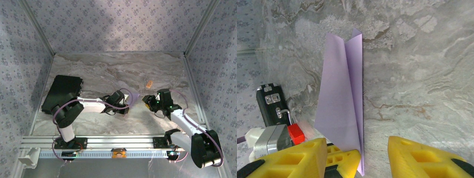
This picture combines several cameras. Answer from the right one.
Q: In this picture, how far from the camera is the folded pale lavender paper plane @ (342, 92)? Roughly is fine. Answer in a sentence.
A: The folded pale lavender paper plane @ (342, 92) sits about 18 centimetres away.
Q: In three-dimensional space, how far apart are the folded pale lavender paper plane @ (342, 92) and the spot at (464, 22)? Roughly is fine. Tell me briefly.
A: roughly 13 centimetres
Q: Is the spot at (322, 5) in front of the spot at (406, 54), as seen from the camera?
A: No.
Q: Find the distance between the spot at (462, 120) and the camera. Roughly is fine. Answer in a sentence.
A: It's roughly 10 centimetres from the lens.
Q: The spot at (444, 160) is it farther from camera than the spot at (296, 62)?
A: No.
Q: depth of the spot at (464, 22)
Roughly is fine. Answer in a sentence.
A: That's 9 centimetres.
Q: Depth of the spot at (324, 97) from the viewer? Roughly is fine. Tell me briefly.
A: Close to 17 centimetres.
